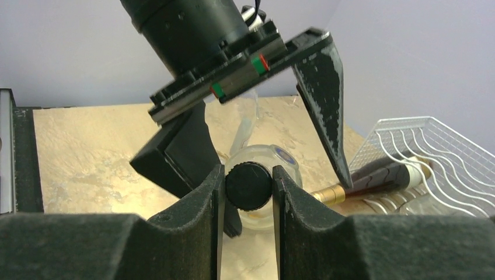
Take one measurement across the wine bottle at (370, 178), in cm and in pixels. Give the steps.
Actual size ~ 5.9 cm
Opposite edges: (368, 164), (374, 197)
Size in the image = sqrt((374 - 368)**2 + (197 - 164)**2) = 34 px
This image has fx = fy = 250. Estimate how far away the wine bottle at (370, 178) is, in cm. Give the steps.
Depth = focal length * actual size / size in the image = 250 * 5.9 / 34 = 43.4 cm
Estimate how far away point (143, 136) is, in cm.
44.5
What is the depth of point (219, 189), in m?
0.11
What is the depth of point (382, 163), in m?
0.47
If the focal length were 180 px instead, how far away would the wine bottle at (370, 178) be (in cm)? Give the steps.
Depth = focal length * actual size / size in the image = 180 * 5.9 / 34 = 31.2 cm
